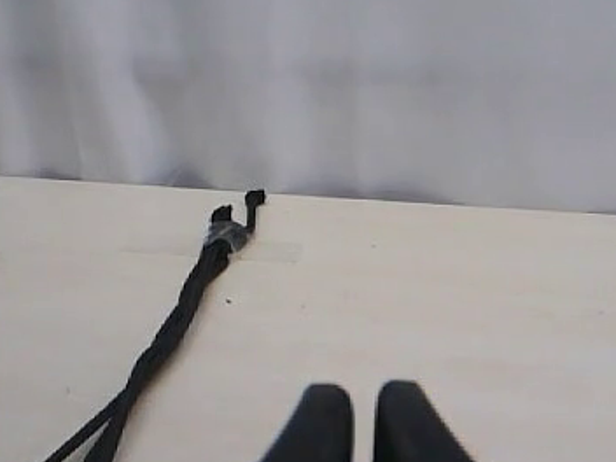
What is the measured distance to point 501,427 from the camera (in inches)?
18.25

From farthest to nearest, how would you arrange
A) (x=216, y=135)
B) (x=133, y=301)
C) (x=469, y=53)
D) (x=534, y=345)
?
(x=216, y=135) → (x=469, y=53) → (x=133, y=301) → (x=534, y=345)

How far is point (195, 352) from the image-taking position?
54.7cm

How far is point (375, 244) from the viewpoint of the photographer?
688mm

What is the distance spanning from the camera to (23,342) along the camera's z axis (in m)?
0.571

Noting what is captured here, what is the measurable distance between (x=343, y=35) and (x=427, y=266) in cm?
20.9

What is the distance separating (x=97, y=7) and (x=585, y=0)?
408 mm

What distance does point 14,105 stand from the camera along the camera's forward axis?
833 mm

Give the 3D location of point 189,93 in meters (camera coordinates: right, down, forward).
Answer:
(-0.105, -0.123, 0.778)

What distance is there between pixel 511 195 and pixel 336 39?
0.201 meters

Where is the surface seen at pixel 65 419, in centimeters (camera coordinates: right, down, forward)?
(-13.6, 10.6, 49.0)

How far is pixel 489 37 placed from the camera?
68.5 centimetres

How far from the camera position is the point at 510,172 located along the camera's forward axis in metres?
0.735

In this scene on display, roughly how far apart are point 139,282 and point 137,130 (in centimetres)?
21.6

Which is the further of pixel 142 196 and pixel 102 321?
pixel 142 196

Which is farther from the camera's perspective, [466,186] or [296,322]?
[466,186]

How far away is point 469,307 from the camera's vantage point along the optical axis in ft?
1.927

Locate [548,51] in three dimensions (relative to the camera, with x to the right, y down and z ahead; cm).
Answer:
(19.0, -14.2, 67.9)

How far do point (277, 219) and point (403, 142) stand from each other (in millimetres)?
128

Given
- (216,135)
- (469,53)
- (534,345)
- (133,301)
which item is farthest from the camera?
(216,135)

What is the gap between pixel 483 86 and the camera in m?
0.706
